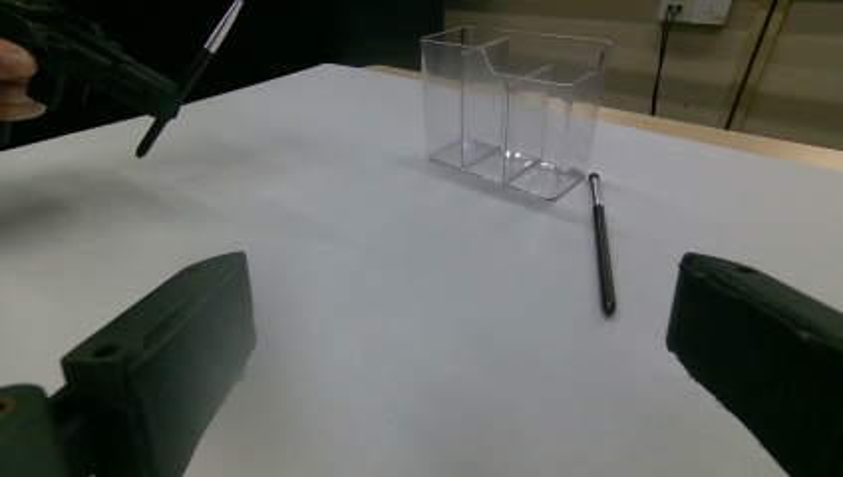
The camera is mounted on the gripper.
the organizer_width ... 5.1 inches
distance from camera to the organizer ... 11.3 inches
